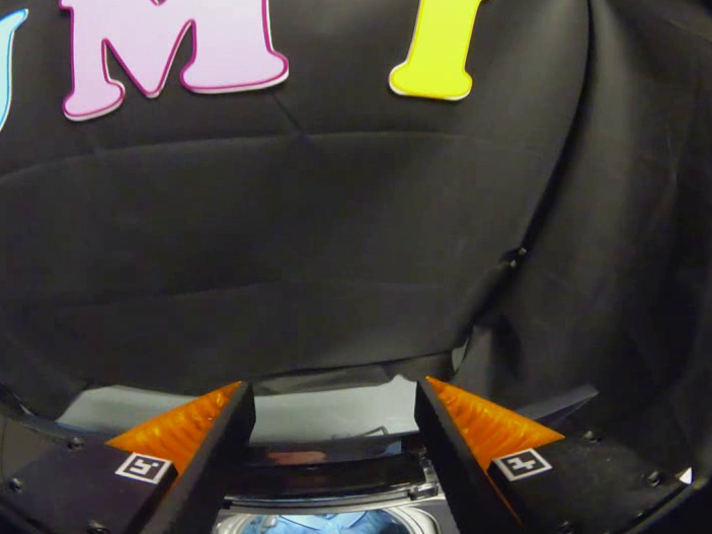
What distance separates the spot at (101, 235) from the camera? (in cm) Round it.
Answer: 47
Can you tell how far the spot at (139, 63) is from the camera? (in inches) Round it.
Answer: 12
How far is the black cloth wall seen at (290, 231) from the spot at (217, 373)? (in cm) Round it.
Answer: 59
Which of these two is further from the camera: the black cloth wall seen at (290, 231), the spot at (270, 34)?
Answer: black cloth wall seen at (290, 231)
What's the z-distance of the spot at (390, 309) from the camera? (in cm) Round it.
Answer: 82
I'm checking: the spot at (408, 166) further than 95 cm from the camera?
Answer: No.
